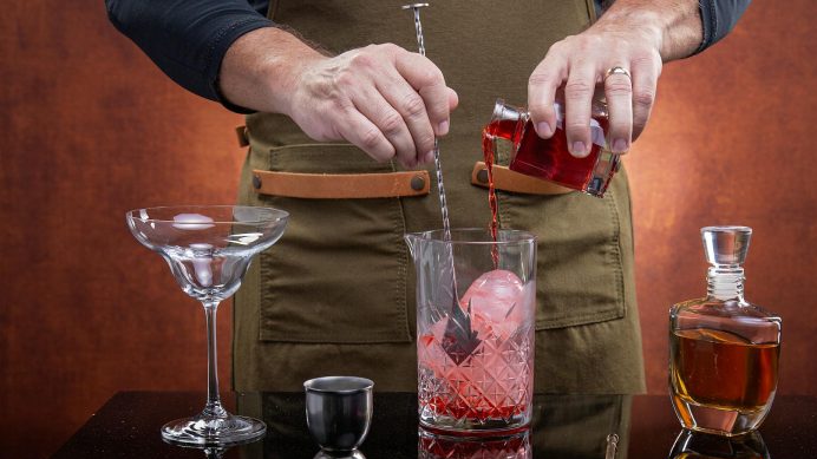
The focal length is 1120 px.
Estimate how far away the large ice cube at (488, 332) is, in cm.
100.7
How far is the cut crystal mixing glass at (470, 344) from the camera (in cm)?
100.8
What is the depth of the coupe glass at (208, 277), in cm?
107.7
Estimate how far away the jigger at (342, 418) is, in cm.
93.9
